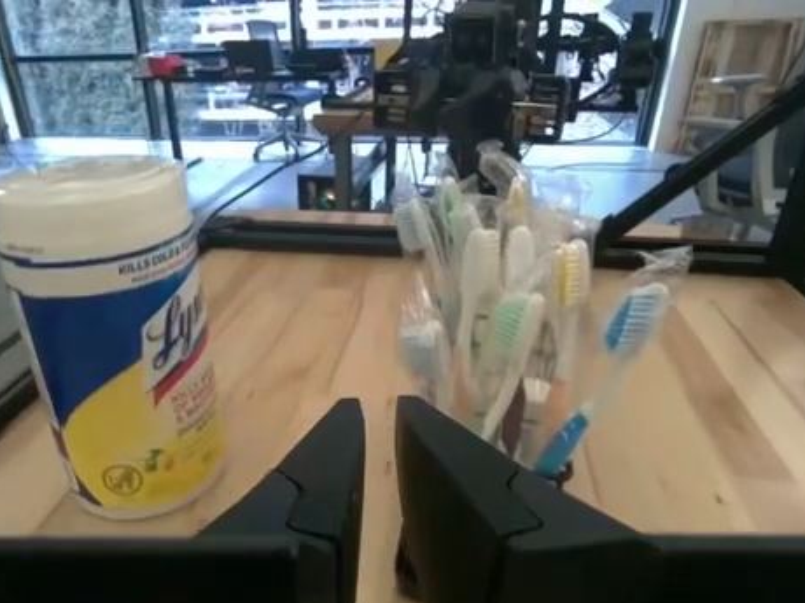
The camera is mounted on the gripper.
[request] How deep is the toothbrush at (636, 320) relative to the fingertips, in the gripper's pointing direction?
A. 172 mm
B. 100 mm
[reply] B
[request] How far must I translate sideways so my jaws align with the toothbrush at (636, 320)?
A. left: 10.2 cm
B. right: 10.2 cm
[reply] B
